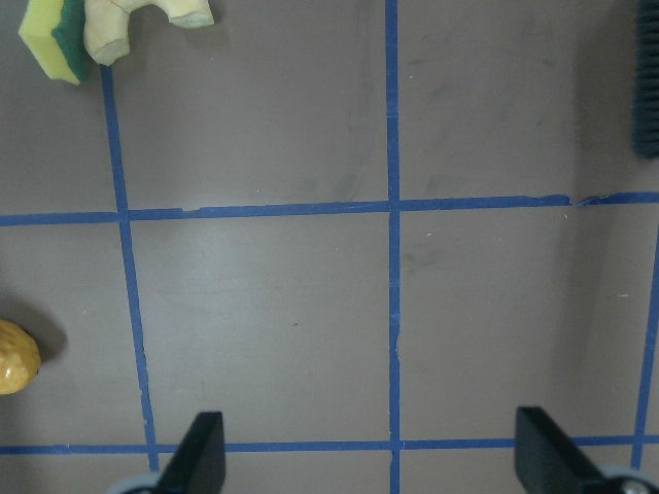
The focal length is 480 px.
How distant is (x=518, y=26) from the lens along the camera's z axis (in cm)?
39.1

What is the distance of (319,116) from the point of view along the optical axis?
16.15 inches

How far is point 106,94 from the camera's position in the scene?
1.355 ft

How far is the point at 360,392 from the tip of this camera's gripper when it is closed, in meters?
0.317

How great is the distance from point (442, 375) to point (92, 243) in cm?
35.2

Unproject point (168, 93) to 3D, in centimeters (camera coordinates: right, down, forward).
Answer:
(-14.4, -13.0, 41.0)

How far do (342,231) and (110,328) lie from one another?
9.57 inches

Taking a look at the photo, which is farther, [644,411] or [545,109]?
[644,411]

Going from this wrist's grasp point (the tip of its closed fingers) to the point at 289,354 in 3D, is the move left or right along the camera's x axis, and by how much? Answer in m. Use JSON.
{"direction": "left", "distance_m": 0.055}

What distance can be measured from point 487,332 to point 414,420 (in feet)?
0.372

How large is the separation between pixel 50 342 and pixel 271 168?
27.8 centimetres

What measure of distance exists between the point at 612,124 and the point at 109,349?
504mm

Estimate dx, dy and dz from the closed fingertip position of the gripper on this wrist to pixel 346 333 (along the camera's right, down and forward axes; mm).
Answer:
(0, 26, 293)

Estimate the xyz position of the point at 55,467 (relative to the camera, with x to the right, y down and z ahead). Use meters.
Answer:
(-0.293, 0.234, 0.494)

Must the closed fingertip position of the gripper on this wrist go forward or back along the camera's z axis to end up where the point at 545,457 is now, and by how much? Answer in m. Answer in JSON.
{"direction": "back", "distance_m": 0.035}

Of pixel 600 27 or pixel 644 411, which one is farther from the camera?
pixel 644 411

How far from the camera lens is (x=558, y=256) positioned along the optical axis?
43.1 cm

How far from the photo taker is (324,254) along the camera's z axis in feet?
1.433

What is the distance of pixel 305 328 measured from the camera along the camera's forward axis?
45.3 cm

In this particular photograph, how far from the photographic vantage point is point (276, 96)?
40.8 cm

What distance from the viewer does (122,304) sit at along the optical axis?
17.81 inches

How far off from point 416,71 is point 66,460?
1.694 ft

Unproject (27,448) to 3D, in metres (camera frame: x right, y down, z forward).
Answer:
(-0.320, 0.212, 0.490)

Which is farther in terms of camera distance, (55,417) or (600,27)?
(55,417)

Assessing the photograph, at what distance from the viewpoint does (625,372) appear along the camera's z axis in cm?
45.3
